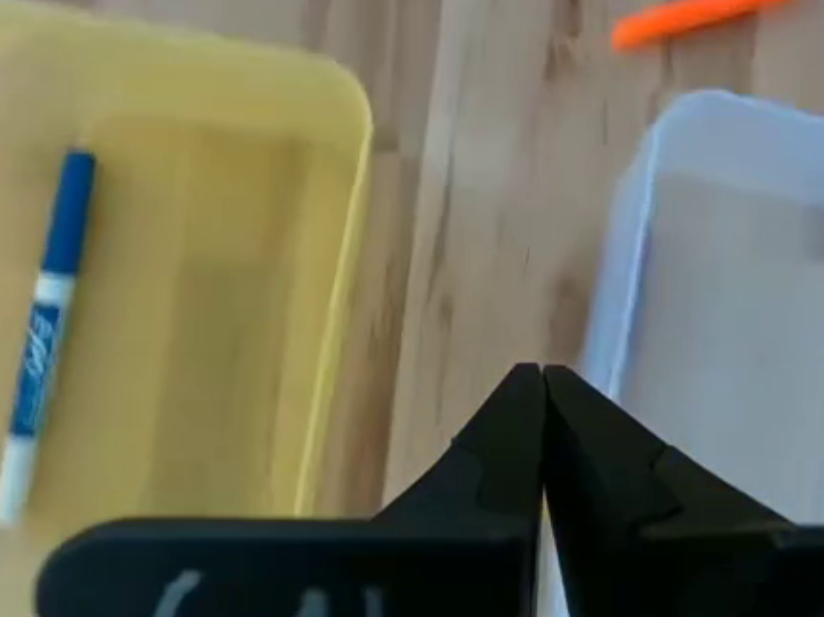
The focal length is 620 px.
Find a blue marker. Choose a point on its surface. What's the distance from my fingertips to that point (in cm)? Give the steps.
Where the fingertips would meet: at (551, 399), depth: about 11.0 cm
Blue marker: at (41, 331), depth: about 21.8 cm
Forward = object depth - fingertip depth = 21.8 - 11.0 = 10.8 cm
Right of the fingertips: about -17.1 cm
Down from the fingertips: about -0.5 cm
Total distance = sqrt(forward^2 + right^2 + down^2) = sqrt(10.8^2 + (-17.1)^2 + (-0.5)^2) = 20.2 cm
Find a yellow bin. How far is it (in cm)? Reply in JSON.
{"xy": [129, 266], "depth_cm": 23.3}
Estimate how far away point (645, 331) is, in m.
0.248
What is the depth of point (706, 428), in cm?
24.8
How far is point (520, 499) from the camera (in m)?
0.061
